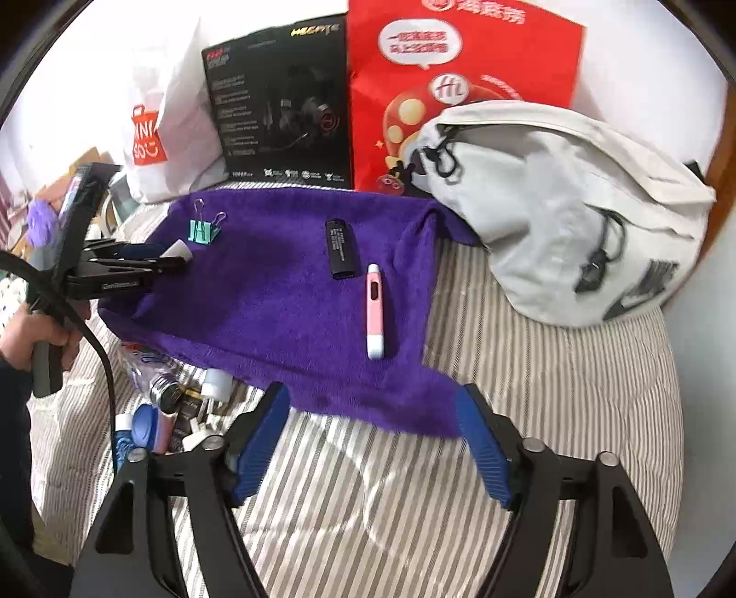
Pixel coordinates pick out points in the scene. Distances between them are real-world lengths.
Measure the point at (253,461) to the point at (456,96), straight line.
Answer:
30.2 cm
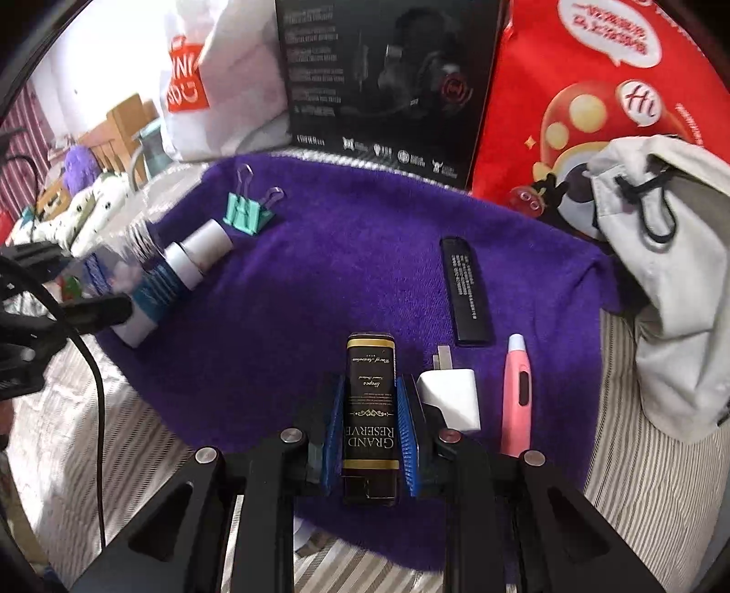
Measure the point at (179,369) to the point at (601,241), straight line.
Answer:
32.7 cm
